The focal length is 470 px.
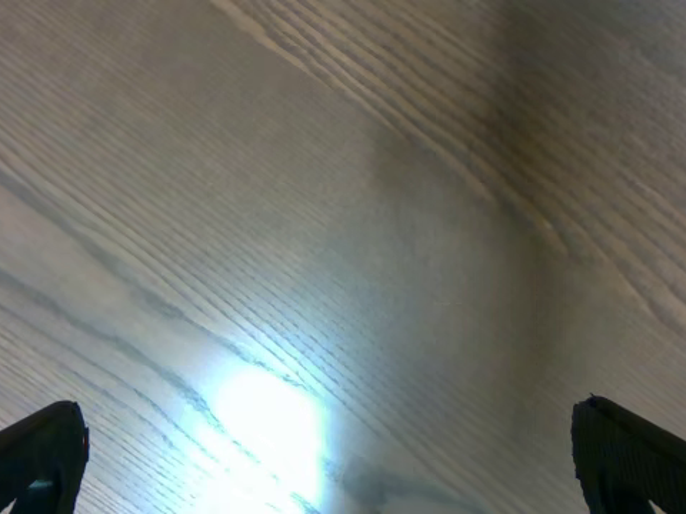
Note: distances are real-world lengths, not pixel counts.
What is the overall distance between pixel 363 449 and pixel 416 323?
98 mm

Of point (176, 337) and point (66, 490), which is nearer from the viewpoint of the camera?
point (66, 490)

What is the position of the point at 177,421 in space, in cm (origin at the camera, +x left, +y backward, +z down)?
(12.0, -33.6, 12.0)

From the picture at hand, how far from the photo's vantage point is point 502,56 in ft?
1.06

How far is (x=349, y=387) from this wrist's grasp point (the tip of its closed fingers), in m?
0.24

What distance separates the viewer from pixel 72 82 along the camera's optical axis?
1.091 ft

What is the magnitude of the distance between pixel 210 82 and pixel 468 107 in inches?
7.19

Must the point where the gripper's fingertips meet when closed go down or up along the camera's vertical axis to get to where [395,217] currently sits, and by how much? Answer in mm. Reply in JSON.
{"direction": "up", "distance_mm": 62}

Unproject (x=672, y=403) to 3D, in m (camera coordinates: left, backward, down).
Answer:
(-0.234, -0.324, 0.104)

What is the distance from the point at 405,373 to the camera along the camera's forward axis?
330 mm

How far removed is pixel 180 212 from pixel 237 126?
0.241ft

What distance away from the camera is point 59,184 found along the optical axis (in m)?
0.34

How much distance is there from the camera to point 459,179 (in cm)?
32.5

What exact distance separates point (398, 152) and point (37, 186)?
261 mm

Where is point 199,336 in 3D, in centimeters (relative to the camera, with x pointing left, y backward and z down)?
(10.3, -33.4, 5.7)

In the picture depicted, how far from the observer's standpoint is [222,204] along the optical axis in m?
0.33

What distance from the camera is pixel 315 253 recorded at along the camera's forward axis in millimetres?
330

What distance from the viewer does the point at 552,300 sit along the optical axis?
1.065 ft

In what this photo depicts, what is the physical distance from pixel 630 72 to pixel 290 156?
0.24 meters

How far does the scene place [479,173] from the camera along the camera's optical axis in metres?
0.33

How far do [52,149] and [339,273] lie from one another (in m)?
0.23

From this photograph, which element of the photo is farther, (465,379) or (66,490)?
(465,379)

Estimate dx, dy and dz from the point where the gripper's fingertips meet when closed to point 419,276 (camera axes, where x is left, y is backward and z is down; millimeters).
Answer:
(-54, -232, -20)

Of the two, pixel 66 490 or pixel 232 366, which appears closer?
pixel 66 490

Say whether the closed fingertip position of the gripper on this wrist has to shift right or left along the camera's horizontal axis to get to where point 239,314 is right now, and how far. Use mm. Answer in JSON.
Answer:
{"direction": "left", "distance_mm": 74}
